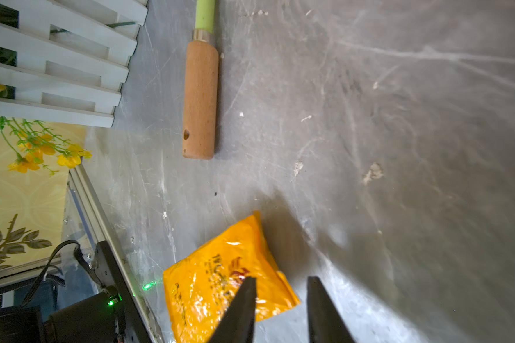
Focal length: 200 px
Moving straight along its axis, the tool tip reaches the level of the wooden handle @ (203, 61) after 0.103m.
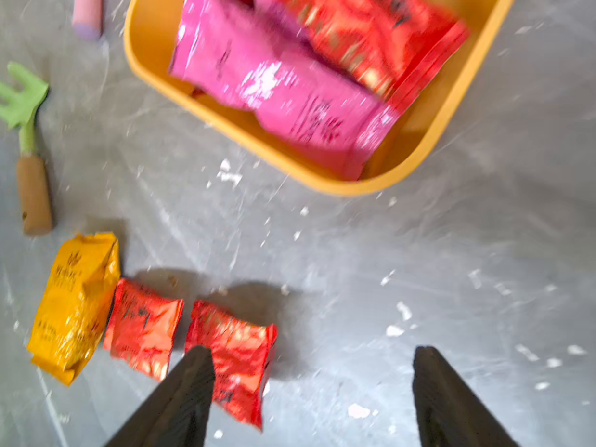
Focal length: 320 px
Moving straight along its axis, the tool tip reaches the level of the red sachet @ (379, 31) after 0.122m.
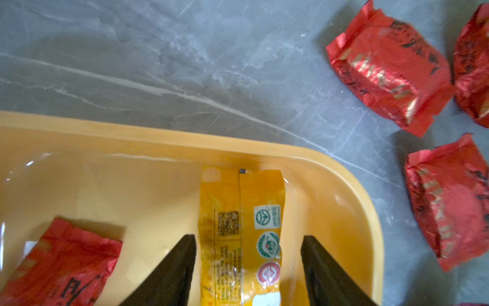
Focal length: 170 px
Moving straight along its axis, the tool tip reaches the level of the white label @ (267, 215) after 0.012m.
